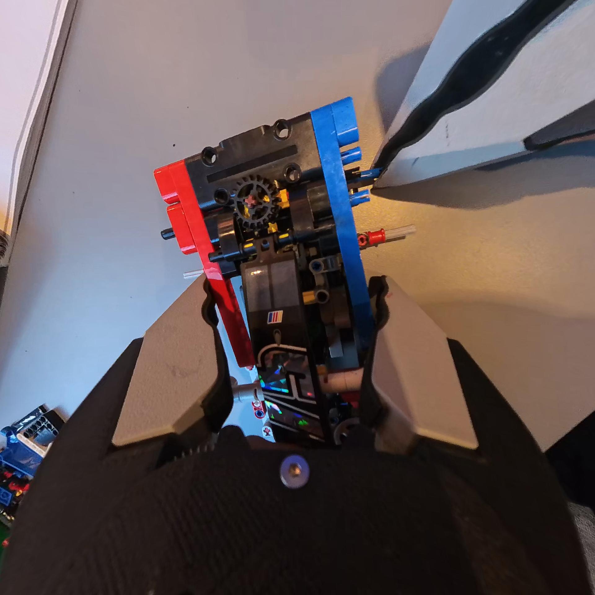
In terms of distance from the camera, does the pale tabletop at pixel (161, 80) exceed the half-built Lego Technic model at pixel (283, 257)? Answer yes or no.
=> Yes
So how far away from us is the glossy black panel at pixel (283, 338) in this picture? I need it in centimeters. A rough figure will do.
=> Roughly 10 centimeters from the viewpoint.
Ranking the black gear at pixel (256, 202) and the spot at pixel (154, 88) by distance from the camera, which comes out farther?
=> The spot at pixel (154, 88) sits farther back.
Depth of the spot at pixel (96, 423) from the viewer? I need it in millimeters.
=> Looks like 62 millimeters.
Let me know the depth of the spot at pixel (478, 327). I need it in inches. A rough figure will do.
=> Approximately 6 inches.
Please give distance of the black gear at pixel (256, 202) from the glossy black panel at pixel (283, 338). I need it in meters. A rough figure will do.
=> That's roughly 0.05 meters.
